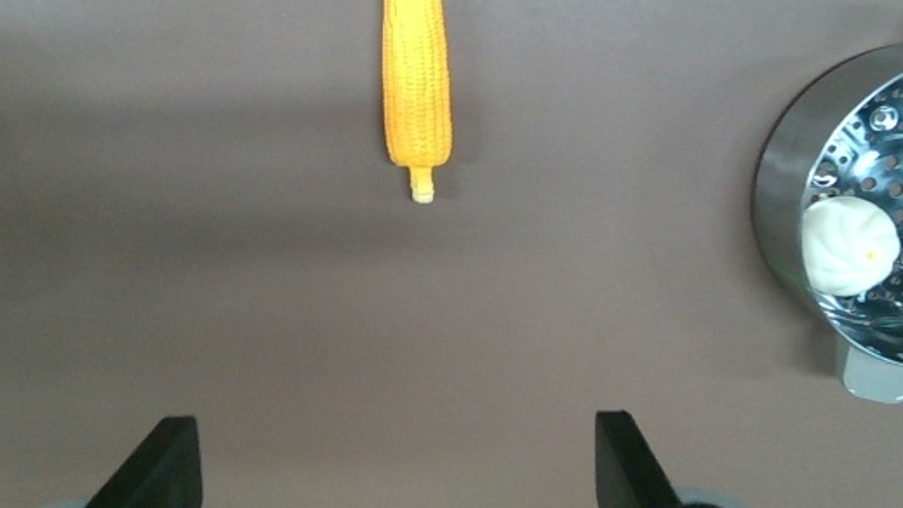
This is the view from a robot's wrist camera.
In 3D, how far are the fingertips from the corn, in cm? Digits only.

35.0

